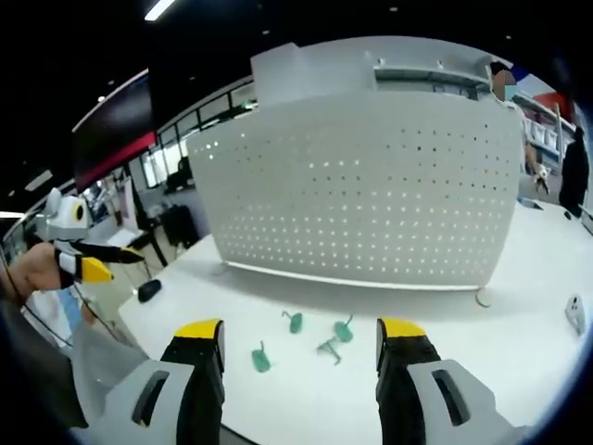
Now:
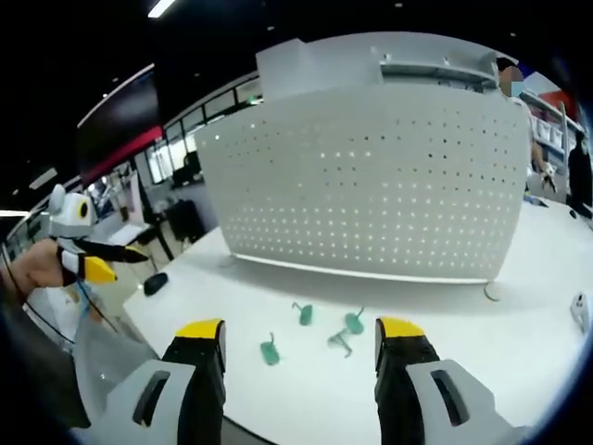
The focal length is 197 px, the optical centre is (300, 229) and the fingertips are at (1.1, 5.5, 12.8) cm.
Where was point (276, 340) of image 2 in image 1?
[266, 348]
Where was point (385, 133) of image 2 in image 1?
[378, 141]
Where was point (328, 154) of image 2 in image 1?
[318, 163]
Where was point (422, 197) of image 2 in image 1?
[412, 206]
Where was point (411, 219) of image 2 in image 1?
[400, 227]
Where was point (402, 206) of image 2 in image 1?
[391, 214]
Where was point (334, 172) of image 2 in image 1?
[324, 181]
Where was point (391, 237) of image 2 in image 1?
[380, 246]
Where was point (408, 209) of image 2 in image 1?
[397, 217]
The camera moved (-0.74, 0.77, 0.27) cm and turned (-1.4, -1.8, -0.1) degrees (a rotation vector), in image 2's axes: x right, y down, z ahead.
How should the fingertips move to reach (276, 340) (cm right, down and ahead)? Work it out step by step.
Same point in image 1: (266, 348)
Lens distortion: too large to triangulate
Depth by eye: about 30.0 cm
Right of the camera: about -4.1 cm
Down from the camera: about 19.3 cm
Offset = (right, down, depth) - fingertips = (-4.1, 19.3, 30.0) - (1.1, 5.5, 12.8) = (-5.2, 13.8, 17.2) cm
Would the fingertips close on that exact spot? no
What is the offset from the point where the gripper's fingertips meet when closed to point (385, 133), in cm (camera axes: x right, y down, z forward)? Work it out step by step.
Same point in image 1: (378, 141)
Lens distortion: too large to triangulate
Depth by eye: about 25.5 cm
Right of the camera: about 13.1 cm
Down from the camera: about -14.8 cm
Offset = (right, down, depth) - fingertips = (13.1, -14.8, 25.5) - (1.1, 5.5, 12.8) = (12.0, -20.3, 12.7) cm
Would the fingertips close on that exact spot? no
